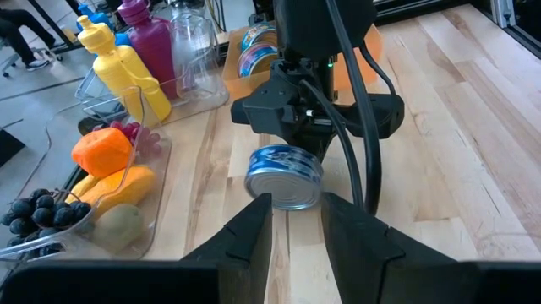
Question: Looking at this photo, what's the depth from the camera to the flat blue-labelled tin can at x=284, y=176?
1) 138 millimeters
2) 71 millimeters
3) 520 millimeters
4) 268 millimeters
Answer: 4

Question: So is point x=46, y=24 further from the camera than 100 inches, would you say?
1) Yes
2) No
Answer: 1

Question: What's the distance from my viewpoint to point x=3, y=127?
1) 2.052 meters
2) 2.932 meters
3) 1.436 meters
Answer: 2

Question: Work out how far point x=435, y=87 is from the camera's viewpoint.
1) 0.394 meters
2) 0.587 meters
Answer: 1

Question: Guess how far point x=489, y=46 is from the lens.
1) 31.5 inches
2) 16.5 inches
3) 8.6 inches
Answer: 2

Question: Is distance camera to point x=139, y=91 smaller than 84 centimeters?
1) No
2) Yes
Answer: 2

